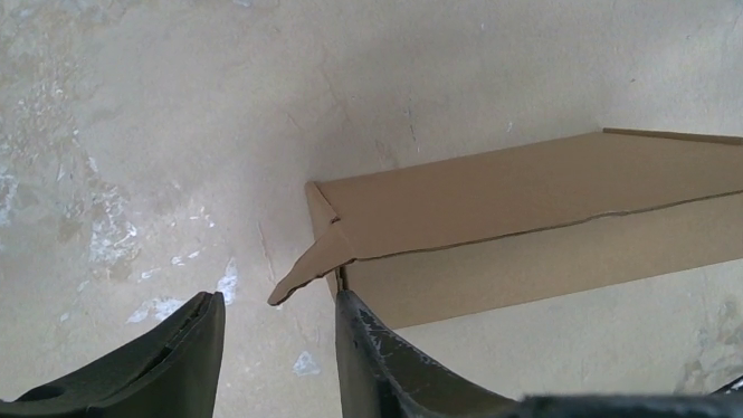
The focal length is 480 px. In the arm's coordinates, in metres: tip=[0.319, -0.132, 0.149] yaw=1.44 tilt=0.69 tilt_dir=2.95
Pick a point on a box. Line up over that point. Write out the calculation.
Box: pixel (539, 188)
Spot straight below the gripper: (276, 231)
Gap right in the image ≈ 0.110 m
Gap up in the image ≈ 0.032 m
Image right, in the arm's axes = (cos(yaw), sin(yaw)) = (cos(1.44), sin(1.44)) = (0.130, 0.991)
Image up, in the arm's axes = (-sin(yaw), cos(yaw)) = (-0.991, 0.130)
Move = gap right * image right + gap up * image up = 0.110 * (0.130, 0.991) + 0.032 * (-0.991, 0.130) = (-0.017, 0.113) m
New position = tip + move = (0.319, -0.132) + (-0.017, 0.113) = (0.302, -0.019) m
Distance to move = sqrt((-0.017)^2 + 0.113^2) = 0.114 m
Lined up to begin with (within 0.02 m)? 0.114 >= 0.02, so no
